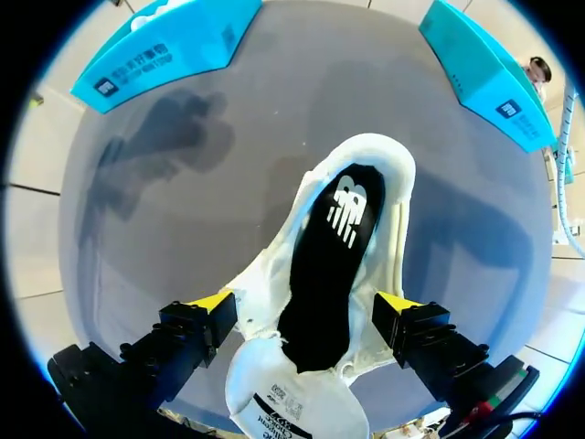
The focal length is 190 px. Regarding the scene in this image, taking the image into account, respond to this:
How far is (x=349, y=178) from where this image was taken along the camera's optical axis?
0.528 ft

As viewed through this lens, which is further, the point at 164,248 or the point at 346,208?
the point at 164,248

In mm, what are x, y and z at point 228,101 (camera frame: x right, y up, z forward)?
(-100, 161, 200)

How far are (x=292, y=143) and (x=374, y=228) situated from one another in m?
0.13

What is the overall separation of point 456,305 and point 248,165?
34.0 centimetres

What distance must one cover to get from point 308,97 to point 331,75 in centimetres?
5.7

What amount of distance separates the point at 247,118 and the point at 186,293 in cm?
22.4

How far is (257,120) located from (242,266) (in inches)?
6.67

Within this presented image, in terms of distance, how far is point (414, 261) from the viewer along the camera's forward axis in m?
0.20

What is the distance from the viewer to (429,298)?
0.20 meters

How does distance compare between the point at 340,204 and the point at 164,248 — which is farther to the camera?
the point at 164,248

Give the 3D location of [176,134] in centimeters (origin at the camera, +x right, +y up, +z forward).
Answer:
(-17.3, 12.1, 19.6)

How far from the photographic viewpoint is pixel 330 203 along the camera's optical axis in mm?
164

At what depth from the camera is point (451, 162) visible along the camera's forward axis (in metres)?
0.21

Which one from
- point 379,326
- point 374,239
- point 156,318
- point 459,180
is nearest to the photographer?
point 379,326

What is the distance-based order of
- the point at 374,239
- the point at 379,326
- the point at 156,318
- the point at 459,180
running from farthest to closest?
the point at 459,180 > the point at 156,318 > the point at 374,239 > the point at 379,326

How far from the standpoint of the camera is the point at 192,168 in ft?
0.64

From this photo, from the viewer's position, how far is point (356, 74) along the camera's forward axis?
0.21m

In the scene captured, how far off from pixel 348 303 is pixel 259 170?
160 mm

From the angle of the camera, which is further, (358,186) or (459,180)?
(459,180)

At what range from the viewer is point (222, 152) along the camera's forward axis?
19.7cm

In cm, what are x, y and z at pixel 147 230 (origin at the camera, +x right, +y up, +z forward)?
(-20.7, -0.7, 19.0)

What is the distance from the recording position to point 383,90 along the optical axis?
0.685 feet
